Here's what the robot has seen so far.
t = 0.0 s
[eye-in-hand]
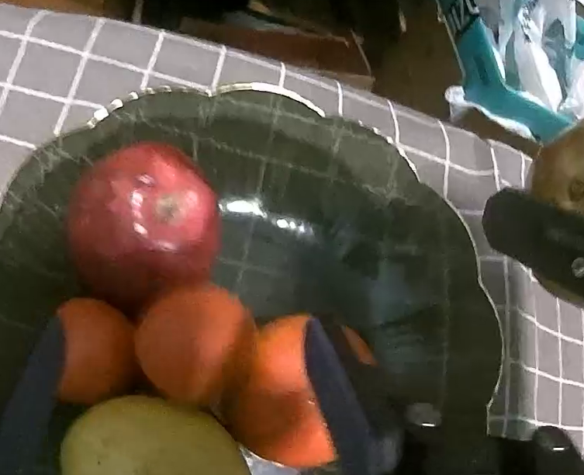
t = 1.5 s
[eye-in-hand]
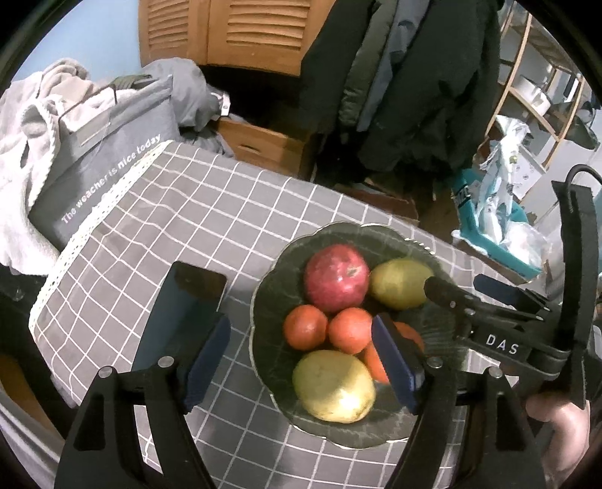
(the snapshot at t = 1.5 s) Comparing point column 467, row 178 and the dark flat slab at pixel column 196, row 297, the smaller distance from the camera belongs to the dark flat slab at pixel column 196, row 297.
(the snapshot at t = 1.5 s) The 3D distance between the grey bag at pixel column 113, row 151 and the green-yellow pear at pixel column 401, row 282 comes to 45 cm.
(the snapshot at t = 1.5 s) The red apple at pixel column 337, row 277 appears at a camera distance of 22 cm.
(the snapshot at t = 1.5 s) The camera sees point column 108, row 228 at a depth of 24 cm.
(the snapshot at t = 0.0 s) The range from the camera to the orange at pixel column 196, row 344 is 17 cm.
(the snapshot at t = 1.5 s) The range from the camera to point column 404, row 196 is 74 cm.
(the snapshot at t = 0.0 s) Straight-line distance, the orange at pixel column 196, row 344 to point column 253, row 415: 4 cm.
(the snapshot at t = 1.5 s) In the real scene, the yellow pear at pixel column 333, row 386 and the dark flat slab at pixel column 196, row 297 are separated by 17 cm, point to point.
